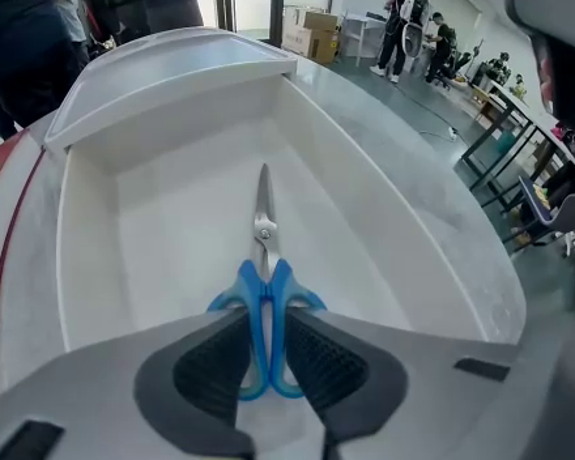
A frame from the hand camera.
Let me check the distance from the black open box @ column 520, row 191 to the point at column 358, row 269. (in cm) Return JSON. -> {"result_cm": null}
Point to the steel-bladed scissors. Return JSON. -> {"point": [264, 235]}
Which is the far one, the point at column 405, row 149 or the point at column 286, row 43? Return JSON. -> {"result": "point at column 286, row 43"}
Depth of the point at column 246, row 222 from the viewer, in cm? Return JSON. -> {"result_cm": 11.4}
